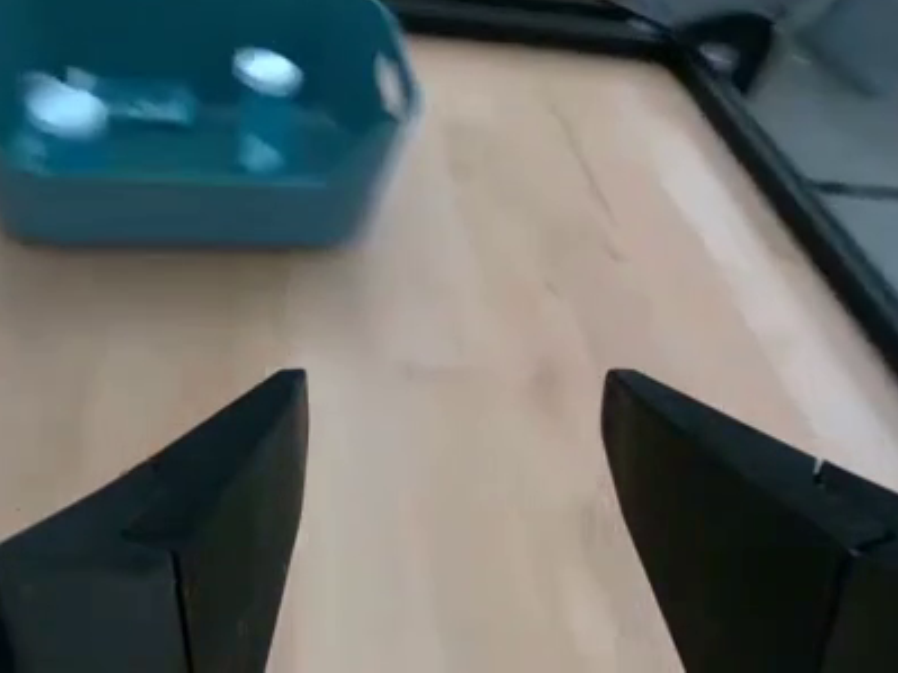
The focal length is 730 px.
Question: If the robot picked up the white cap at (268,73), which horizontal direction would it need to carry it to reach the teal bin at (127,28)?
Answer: left

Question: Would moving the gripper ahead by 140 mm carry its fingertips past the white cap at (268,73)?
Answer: No

